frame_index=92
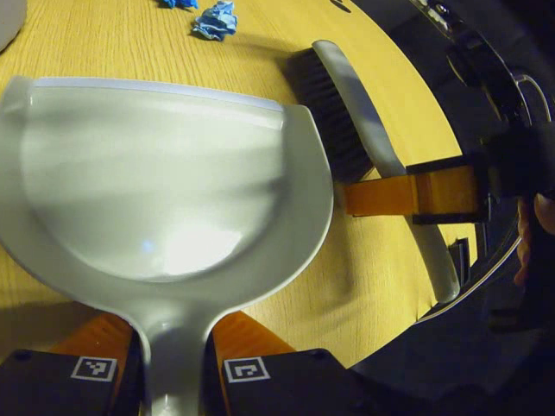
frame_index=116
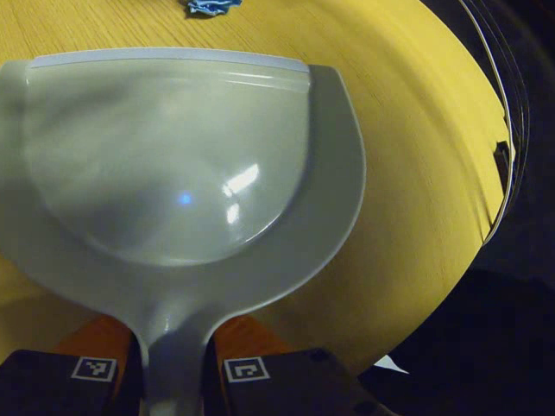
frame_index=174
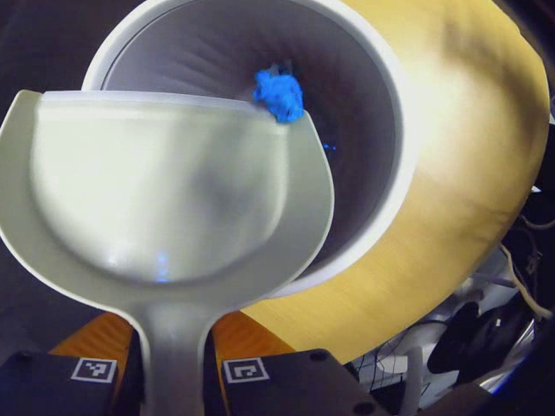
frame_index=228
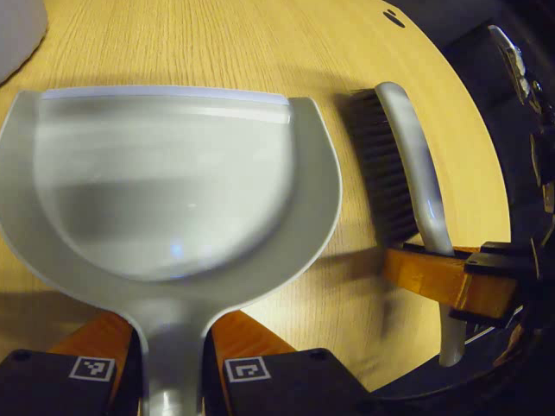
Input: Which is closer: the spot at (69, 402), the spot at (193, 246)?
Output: the spot at (69, 402)
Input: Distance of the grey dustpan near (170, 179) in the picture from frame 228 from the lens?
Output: 0.14 metres
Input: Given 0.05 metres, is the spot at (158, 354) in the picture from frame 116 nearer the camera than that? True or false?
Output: false
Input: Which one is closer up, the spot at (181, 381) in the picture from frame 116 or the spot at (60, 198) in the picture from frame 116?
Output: the spot at (181, 381) in the picture from frame 116
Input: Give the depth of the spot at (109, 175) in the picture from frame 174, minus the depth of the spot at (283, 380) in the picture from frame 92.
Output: 0.05 metres
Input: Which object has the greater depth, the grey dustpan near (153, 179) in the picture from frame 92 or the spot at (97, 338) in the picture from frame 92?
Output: the grey dustpan near (153, 179) in the picture from frame 92
